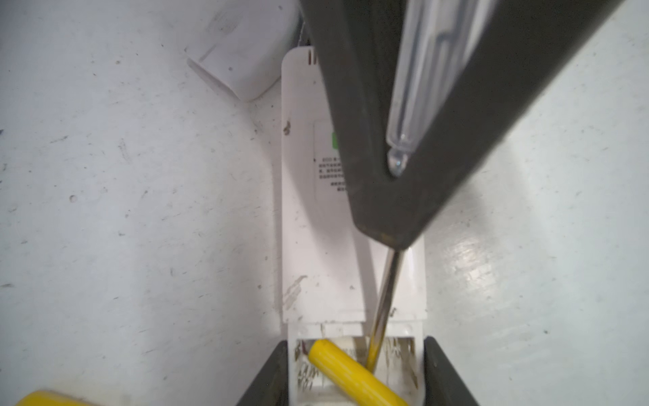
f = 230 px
Find the distance between the spot at pixel <468, 295> and the camera. 3.8 inches
Compare the depth of the spot at pixel <342, 300> and the spot at pixel <237, 192>. Which is farther? The spot at pixel <237, 192>
What's the camera depth reading for the spot at pixel <252, 345>? 3.9 inches
whats closer to the camera the spot at pixel <395, 385> or the spot at pixel <464, 195> The spot at pixel <395, 385>
Depth reading at the spot at pixel <323, 381>? 3.2 inches
